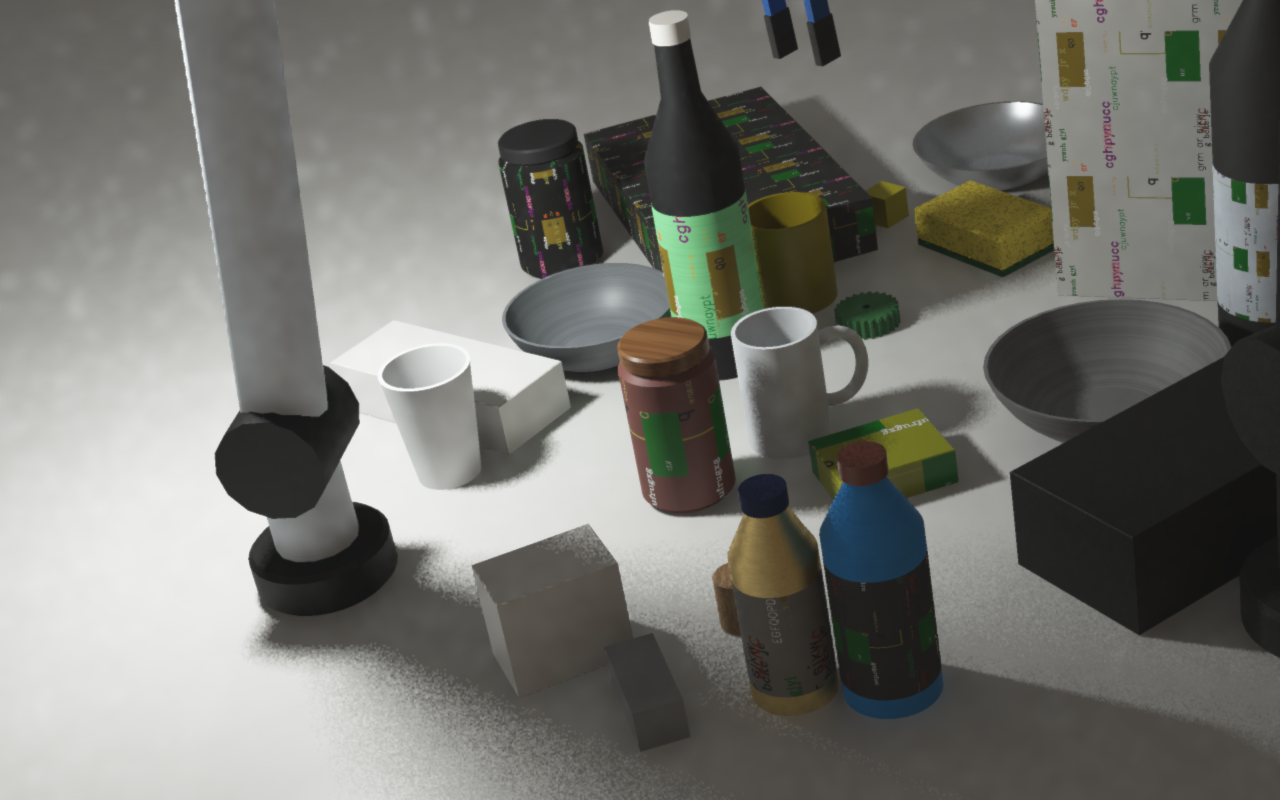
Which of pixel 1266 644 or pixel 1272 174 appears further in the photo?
pixel 1272 174

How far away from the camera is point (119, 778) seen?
1.42 meters

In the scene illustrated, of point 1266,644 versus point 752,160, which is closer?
point 1266,644

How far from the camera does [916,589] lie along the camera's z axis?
4.279 ft

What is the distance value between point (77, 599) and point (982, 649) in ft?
2.27

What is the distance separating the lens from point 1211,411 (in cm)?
144.6

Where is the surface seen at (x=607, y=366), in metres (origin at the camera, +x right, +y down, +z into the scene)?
(-0.027, -0.028, 1.777)

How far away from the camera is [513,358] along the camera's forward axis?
1.75 m

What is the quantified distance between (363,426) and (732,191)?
371 mm

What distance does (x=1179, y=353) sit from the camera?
1.62 meters

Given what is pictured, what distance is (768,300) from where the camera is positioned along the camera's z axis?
5.986 feet

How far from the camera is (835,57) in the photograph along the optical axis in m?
1.30

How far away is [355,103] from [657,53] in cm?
87.4

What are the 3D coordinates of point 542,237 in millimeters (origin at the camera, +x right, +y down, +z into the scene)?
(-88, -147, 1936)

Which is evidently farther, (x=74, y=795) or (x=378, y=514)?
(x=378, y=514)

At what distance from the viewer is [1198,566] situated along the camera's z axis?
1.38 m

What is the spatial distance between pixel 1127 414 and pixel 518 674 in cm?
45.1
